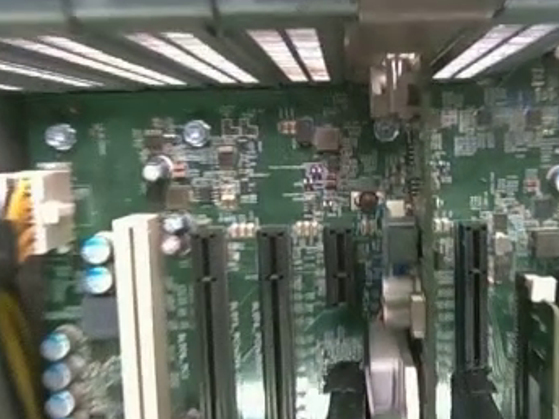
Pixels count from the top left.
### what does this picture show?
it's a slightly blurry view of the inside of a computer, with a green circuit board and several expansion slots.

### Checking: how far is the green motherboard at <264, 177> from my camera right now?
20.4 cm.

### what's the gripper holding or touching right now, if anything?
i can't clearly see a gripper in this view, so i can't tell if it's holding or touching anything.

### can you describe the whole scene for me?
a green motherboard fills most of the view, with black slots and one white slot running up and down. there's a row of metal slot covers with light showing through along the top, and a connector with yellow and black wires on the left. small round capacitors and other tiny parts are scattered over the board.

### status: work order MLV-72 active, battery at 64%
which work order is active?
the active work order is MLV-72.

